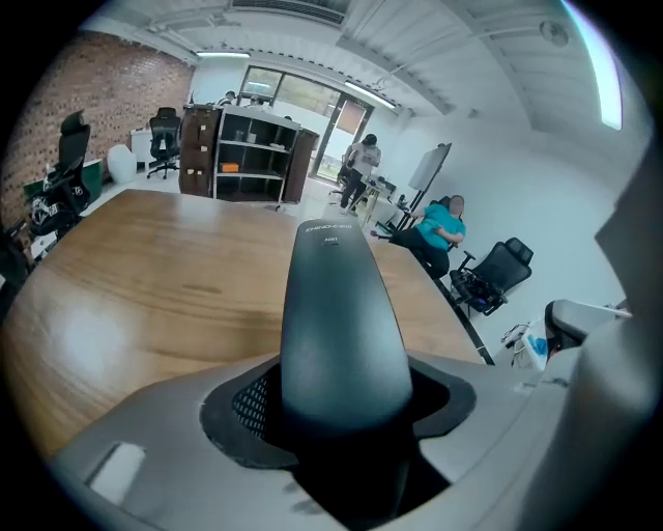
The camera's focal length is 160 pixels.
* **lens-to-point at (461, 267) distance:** 4.4 feet
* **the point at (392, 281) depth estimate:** 1.1 feet
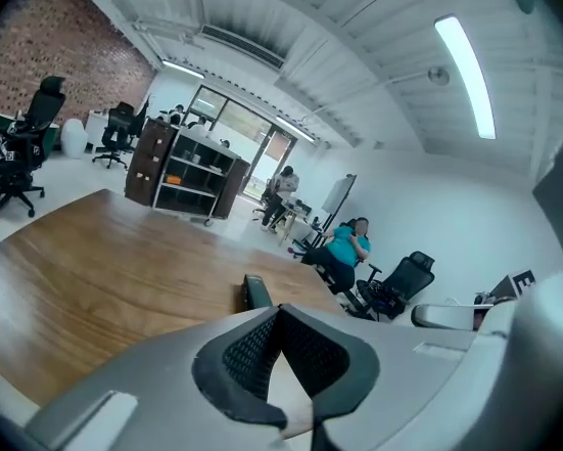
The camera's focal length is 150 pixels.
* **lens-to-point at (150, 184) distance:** 3.7 feet
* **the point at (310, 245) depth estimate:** 10.1 feet
